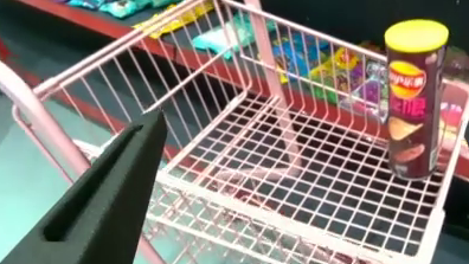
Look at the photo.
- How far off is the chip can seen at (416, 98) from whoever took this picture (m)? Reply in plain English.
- Relative to the camera, the chip can seen at (416, 98) sits at a depth of 0.460 m.
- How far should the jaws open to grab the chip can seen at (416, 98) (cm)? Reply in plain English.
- The width of the chip can seen at (416, 98) is 6.0 cm.
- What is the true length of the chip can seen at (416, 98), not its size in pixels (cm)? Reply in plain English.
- The length of the chip can seen at (416, 98) is about 21.5 cm.
